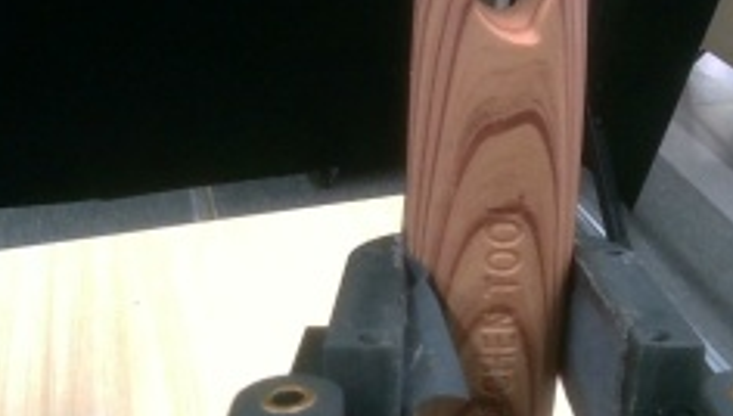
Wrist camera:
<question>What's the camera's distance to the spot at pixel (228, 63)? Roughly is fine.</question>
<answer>143 cm</answer>
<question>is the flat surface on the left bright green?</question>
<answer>No, the flat surface on the left is a pale cream or light wood colour.</answer>
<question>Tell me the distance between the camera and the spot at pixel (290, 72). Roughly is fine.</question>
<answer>148 cm</answer>
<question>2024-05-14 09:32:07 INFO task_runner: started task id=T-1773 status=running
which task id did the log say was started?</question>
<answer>T-1773</answer>
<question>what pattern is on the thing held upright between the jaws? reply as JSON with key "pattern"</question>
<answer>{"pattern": "curved wood grain"}</answer>
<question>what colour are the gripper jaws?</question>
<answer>They're dark grey.</answer>
